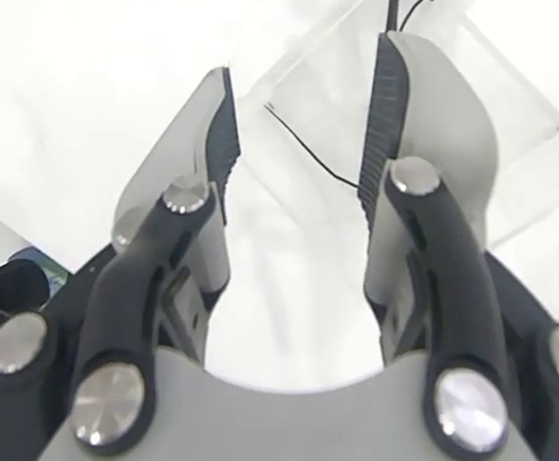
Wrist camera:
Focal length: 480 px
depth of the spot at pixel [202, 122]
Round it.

0.11 meters

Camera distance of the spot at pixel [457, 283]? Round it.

0.08 meters

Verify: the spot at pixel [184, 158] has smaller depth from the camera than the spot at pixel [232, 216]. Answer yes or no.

Yes

